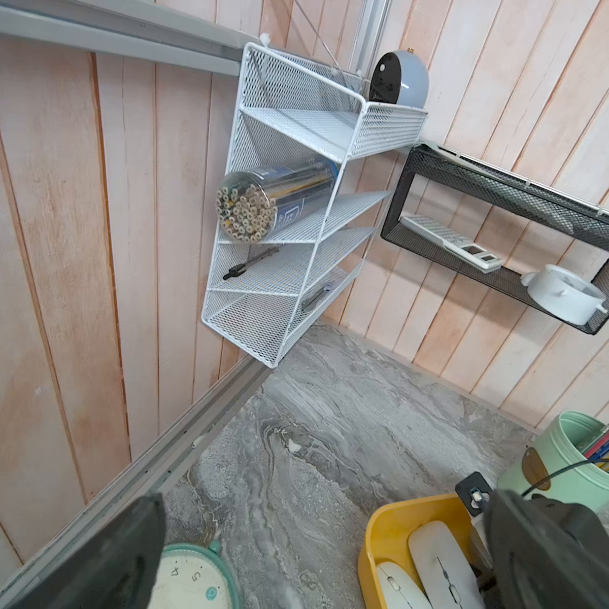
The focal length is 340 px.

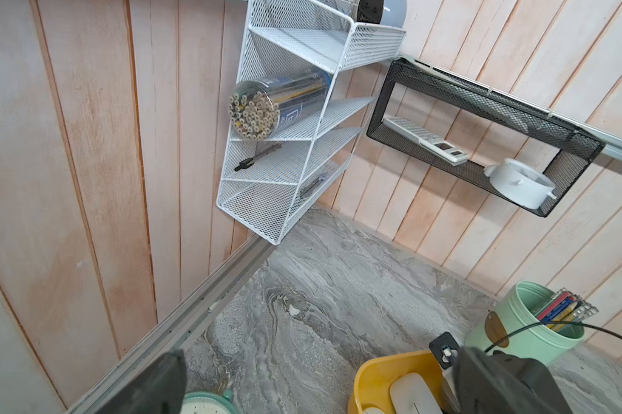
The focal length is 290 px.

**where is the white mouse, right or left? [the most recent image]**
Right

